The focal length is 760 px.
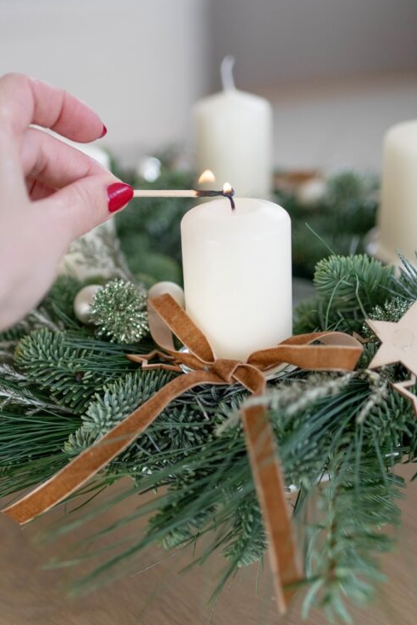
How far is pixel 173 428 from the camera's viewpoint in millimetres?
537

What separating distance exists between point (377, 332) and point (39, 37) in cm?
208

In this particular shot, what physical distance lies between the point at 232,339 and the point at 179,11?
218cm

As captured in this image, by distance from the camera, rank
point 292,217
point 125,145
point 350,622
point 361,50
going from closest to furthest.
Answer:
1. point 350,622
2. point 292,217
3. point 125,145
4. point 361,50

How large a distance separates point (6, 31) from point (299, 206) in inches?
62.9

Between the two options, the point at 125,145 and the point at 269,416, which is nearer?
the point at 269,416

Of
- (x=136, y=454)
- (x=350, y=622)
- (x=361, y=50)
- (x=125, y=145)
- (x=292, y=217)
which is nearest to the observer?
(x=350, y=622)

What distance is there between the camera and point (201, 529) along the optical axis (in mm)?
491

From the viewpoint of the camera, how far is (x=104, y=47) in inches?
94.8

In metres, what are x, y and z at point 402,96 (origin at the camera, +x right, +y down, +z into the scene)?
(0.79, -0.88, 3.16)

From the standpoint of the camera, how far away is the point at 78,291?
0.70 metres

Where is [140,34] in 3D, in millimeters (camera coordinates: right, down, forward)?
(-216, -877, 2423)

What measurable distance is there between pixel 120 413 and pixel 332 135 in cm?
246

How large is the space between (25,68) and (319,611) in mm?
2159

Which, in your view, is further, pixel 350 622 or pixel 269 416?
pixel 269 416

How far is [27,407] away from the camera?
1.91ft

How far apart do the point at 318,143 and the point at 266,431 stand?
2435 mm

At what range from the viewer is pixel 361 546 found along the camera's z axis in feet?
1.36

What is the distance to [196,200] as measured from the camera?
1.01 meters

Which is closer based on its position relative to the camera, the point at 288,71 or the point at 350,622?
the point at 350,622

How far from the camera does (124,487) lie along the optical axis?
2.23 feet

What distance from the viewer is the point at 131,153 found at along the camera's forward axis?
1.55 meters

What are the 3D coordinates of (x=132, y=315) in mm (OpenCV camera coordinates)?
(-60, 2, 600)
